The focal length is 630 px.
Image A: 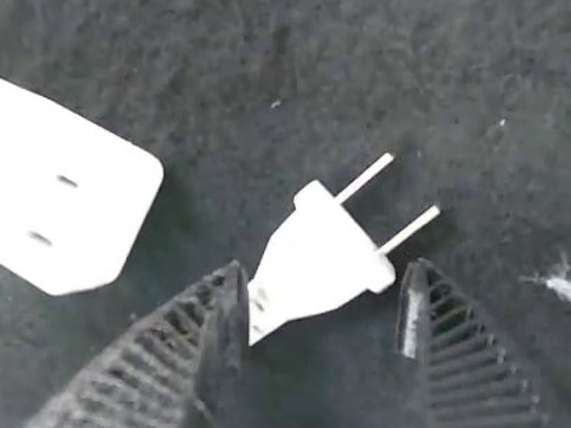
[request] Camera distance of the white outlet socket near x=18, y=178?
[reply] 11.9 centimetres
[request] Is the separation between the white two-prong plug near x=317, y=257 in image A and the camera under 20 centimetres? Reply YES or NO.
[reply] YES
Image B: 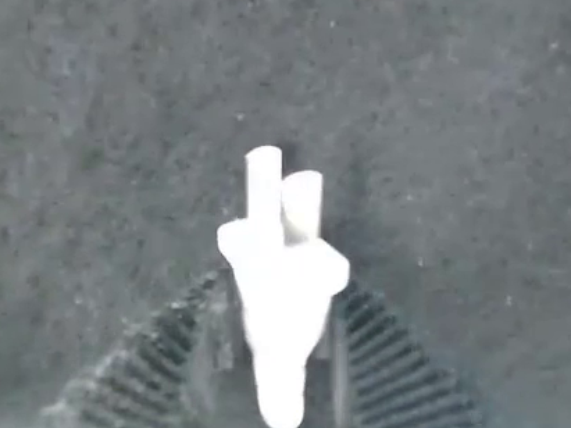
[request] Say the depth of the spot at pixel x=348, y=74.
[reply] 10.4 centimetres
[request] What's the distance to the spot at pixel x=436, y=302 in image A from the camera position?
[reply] 11.1 centimetres
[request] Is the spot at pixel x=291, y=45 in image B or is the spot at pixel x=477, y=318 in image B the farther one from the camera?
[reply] the spot at pixel x=477, y=318 in image B
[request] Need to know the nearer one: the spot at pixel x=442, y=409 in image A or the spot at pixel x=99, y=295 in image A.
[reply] the spot at pixel x=442, y=409 in image A
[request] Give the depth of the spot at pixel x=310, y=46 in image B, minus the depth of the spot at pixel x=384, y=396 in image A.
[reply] -2.6 centimetres
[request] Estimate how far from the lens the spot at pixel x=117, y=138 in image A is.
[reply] 12.4 centimetres
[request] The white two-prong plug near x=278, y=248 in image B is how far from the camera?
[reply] 10.7 centimetres
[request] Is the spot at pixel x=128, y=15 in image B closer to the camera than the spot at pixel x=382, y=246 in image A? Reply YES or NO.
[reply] YES
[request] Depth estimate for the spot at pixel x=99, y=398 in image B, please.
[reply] 9.2 centimetres
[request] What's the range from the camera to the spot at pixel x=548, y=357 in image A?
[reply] 12.0 centimetres
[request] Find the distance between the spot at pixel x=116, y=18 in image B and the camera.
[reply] 9.9 centimetres
